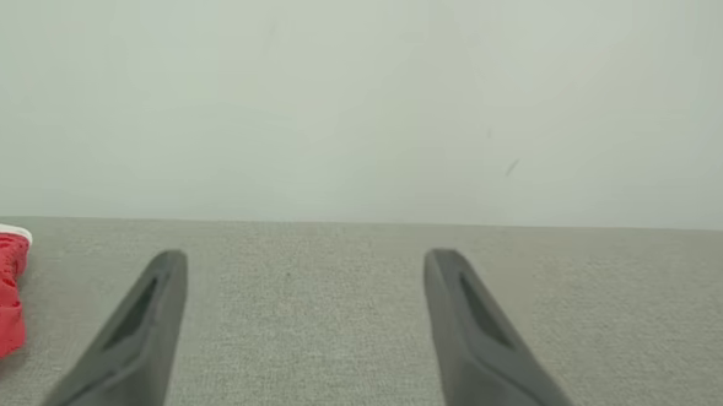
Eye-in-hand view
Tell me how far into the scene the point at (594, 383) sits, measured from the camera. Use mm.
Its depth is about 303 mm.
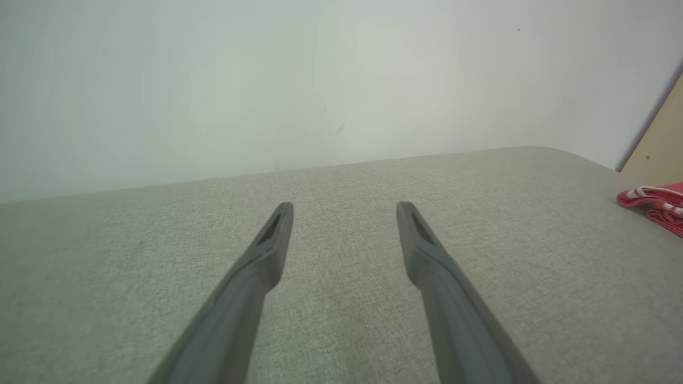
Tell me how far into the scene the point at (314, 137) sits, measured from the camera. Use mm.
Its depth is about 455 mm.
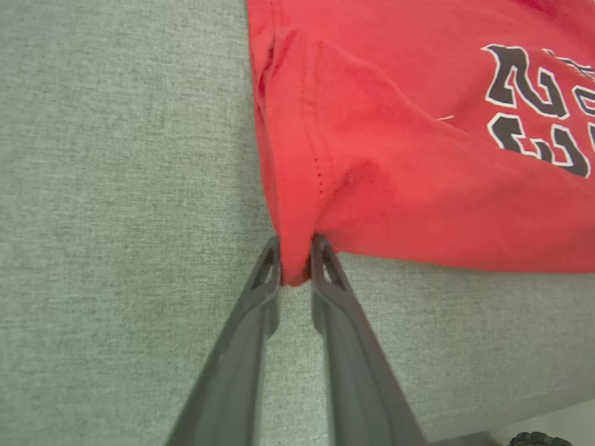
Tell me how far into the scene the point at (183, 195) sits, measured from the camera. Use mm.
Its depth is about 115 mm.
